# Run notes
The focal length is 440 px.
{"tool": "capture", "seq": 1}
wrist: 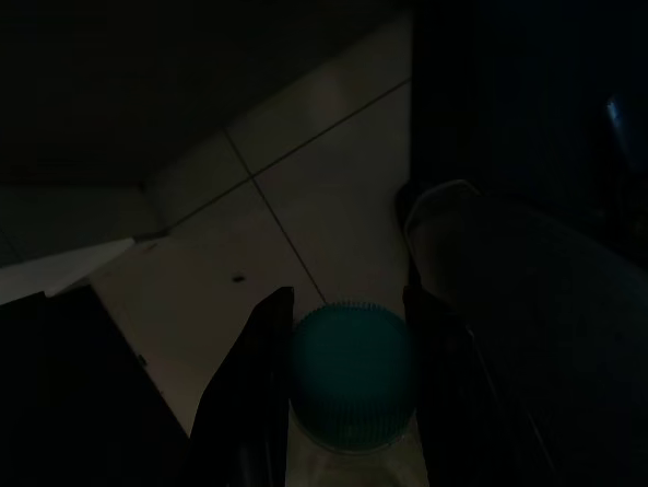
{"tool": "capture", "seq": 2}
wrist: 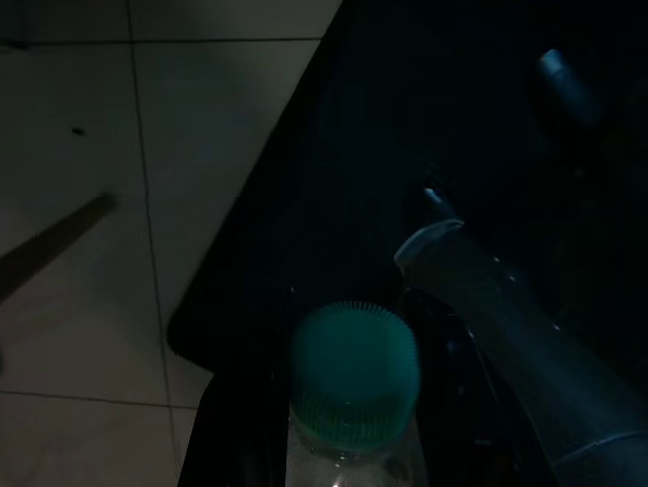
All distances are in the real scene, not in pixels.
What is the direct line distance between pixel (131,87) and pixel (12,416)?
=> about 672 mm
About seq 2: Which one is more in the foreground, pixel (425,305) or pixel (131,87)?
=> pixel (425,305)
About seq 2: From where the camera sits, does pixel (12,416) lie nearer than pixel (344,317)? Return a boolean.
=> false
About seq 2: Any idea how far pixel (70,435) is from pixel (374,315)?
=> about 947 mm
